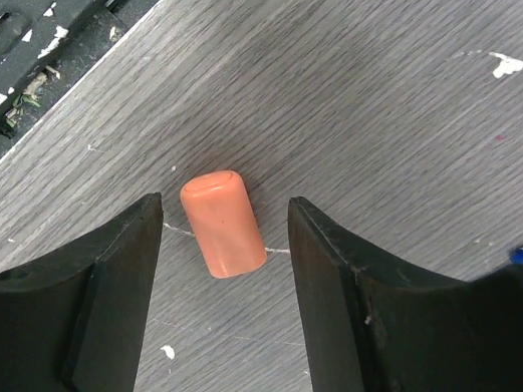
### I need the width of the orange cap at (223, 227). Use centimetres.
2.4 cm

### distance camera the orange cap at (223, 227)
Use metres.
0.143 m

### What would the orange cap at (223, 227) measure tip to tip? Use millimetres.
41 mm

